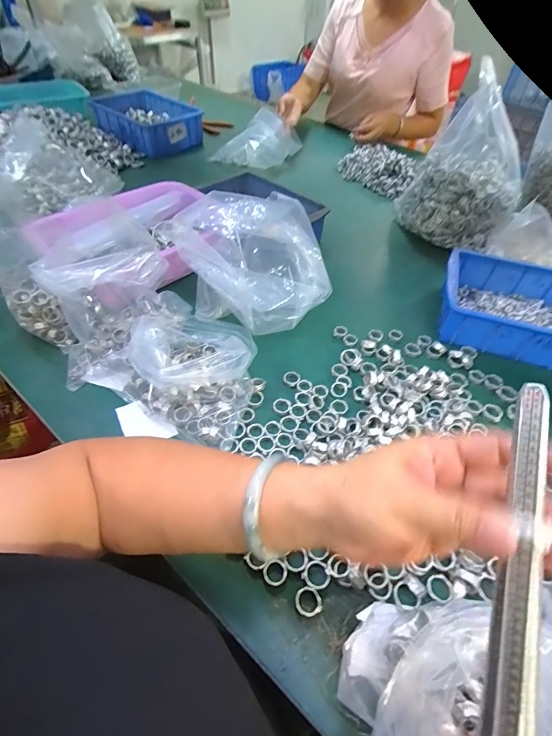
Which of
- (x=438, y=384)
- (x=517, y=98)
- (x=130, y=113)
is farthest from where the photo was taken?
(x=517, y=98)

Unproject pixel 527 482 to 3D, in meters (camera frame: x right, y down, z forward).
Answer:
(0.114, 0.052, 0.164)

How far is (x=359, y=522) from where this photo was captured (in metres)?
0.19

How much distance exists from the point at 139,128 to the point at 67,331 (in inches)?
28.16

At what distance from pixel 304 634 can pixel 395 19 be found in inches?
53.64

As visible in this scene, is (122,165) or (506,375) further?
(122,165)

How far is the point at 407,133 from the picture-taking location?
111.2cm

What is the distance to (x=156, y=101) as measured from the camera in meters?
1.08

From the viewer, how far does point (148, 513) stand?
25.4 centimetres

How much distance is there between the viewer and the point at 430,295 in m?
0.68

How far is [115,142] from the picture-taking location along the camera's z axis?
1.00 m

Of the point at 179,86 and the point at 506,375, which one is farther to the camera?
the point at 179,86

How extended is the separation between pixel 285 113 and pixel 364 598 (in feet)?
3.65

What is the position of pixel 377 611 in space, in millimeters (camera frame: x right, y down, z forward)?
(90, 216, 322)

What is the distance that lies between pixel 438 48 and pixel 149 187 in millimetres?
903

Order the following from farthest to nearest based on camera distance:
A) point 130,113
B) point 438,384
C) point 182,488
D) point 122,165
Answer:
point 130,113 > point 122,165 > point 438,384 > point 182,488

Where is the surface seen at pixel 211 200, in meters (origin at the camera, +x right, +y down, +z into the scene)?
(-0.093, -0.242, 0.525)

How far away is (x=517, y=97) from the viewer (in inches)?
76.54

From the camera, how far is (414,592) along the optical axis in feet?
1.08

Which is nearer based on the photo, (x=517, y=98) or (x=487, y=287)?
(x=487, y=287)

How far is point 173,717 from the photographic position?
0.17 meters

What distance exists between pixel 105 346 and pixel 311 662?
1.382ft

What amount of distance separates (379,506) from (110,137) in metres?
1.20
